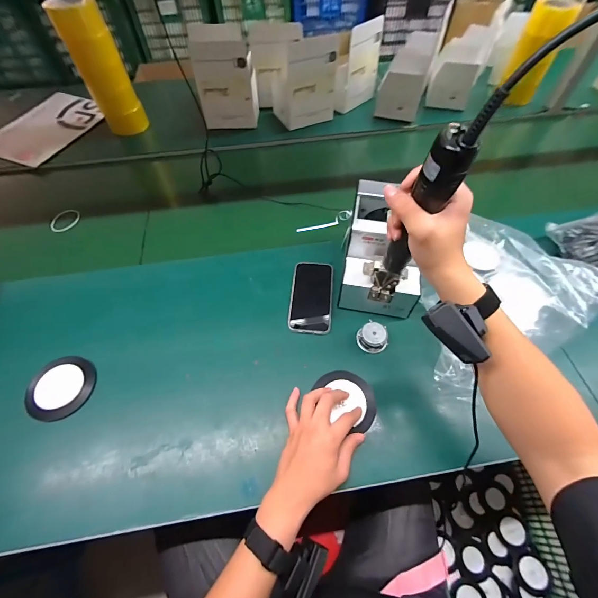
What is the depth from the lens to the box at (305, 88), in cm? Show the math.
Edge pixels: (306, 38), (300, 128)
Physical size parallel to the image plane ≈ 24.9 cm
Apparent size = √((306 − 300)² + (128 − 38)²) = 90 px
Focal length ≈ 310 px
Depth = focal length × physical size ÷ apparent size = 310 × 24.9 ÷ 90 = 85.8 cm
